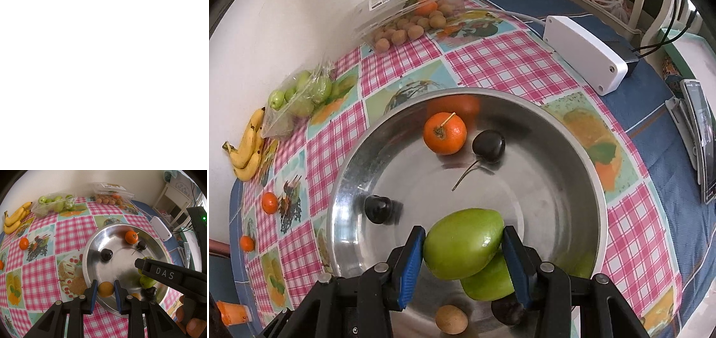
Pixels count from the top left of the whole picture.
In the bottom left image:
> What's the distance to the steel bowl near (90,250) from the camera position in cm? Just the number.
15.9
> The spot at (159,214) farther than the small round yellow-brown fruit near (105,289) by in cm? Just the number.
29.5
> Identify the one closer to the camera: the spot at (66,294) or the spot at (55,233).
spot at (66,294)
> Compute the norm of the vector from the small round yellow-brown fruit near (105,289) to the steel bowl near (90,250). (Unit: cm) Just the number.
8.6
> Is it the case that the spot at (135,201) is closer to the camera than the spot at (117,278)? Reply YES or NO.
NO
